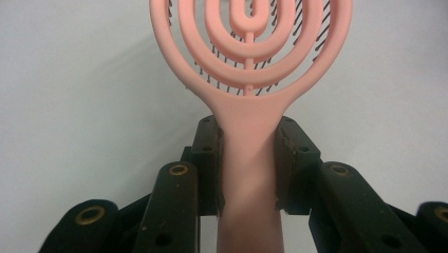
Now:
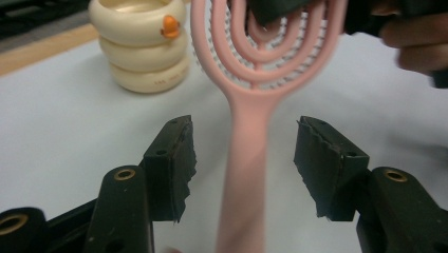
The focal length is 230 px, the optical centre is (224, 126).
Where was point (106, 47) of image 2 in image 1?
out of view
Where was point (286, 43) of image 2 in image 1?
moved
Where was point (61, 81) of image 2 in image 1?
out of view
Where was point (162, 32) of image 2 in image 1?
out of view
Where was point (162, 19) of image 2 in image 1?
out of view
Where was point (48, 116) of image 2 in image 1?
[130, 16]
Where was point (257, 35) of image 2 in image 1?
moved
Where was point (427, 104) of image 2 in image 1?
out of view
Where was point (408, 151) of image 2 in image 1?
out of view
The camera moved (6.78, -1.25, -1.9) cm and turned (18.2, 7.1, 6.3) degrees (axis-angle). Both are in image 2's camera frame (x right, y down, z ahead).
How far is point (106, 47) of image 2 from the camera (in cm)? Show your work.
Match in image 1: out of view, so can't triangulate
Estimated depth ≈ 25.2 cm
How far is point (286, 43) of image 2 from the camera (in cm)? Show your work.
Match in image 1: it moved, so can't triangulate
Estimated depth ≈ 11.8 cm
